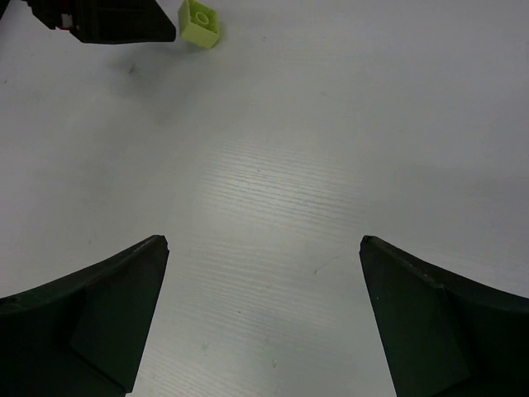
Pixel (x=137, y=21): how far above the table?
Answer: 0.063 m.
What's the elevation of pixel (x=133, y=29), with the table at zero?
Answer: 0.062 m.
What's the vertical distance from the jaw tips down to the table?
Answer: 0.092 m.
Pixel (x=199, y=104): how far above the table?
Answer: 0.000 m.
